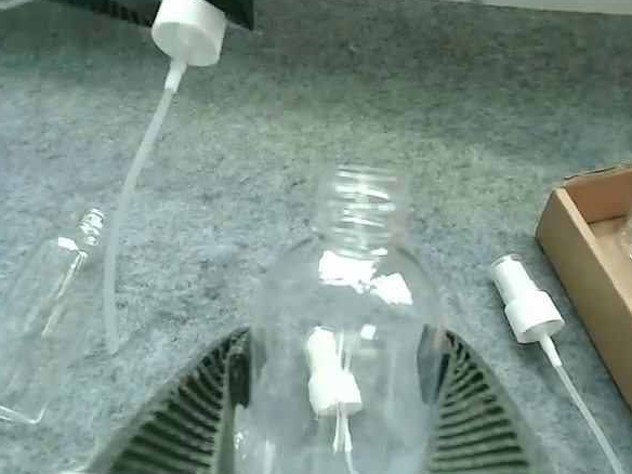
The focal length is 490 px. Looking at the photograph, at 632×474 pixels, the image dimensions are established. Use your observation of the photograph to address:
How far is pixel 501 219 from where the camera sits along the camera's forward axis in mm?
280

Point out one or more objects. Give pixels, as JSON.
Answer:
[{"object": "clear round open-necked bottle", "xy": [345, 279]}]

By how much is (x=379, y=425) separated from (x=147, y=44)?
1.251ft

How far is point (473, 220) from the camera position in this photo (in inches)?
11.06

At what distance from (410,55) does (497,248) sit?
0.173m

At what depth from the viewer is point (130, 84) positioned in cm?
37.3

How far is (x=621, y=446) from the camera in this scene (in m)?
0.209

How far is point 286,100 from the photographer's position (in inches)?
13.80

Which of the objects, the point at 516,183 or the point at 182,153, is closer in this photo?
the point at 516,183

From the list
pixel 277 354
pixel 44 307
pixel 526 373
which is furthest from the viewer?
pixel 44 307

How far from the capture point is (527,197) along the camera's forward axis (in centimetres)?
28.6

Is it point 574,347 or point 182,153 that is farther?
point 182,153

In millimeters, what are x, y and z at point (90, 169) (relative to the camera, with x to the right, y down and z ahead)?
(-149, -45, 329)

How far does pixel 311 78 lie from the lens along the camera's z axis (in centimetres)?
36.1

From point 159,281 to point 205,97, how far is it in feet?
0.495

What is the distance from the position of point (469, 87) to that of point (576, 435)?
0.232m

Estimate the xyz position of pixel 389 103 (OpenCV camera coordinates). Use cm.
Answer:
(5.1, -9.3, 34.0)

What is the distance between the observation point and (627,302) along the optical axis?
0.662ft
